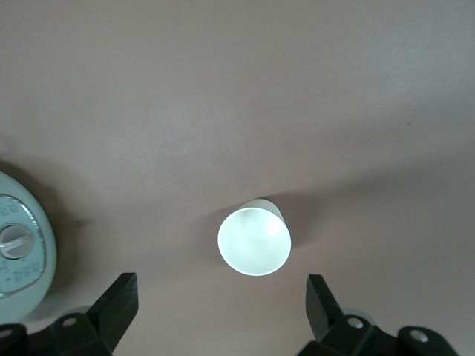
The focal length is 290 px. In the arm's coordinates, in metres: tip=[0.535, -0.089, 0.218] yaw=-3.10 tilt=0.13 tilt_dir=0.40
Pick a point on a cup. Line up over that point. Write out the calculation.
Cup: at (254, 238)
Going straight down, the gripper lands at: (252, 205)
Offset right in the picture ≈ 0.003 m
Offset up in the picture ≈ -0.045 m
Picture right, in the arm's axes = (cos(yaw), sin(yaw)) = (cos(-3.10), sin(-3.10)) = (-0.999, -0.042)
Picture up, in the arm's axes = (-sin(yaw), cos(yaw)) = (0.042, -0.999)
Move = offset right × picture right + offset up × picture up = 0.003 × (-0.999, -0.042) + (-0.045) × (0.042, -0.999) = (-0.005, 0.045) m
New position = tip + move = (0.535, -0.089) + (-0.005, 0.045) = (0.530, -0.044) m
Distance to move = √((-0.005)² + 0.045²) = 0.045 m
Lined up already (within 0.02 m)? 0.045 ≥ 0.02, so no
